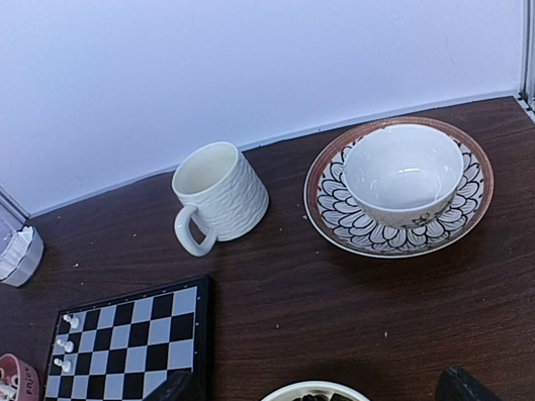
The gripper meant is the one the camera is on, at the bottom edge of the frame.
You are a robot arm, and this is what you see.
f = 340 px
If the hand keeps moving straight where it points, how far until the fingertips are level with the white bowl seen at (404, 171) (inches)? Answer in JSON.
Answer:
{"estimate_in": 11.1}
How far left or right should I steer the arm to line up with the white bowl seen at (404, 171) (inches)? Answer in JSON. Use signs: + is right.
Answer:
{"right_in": 3.7}
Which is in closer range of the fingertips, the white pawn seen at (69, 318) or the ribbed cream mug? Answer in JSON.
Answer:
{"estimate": "ribbed cream mug"}
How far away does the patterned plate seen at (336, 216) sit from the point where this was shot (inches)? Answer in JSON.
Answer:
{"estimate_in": 14.8}
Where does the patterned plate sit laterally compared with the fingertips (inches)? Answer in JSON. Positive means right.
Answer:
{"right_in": 0.9}
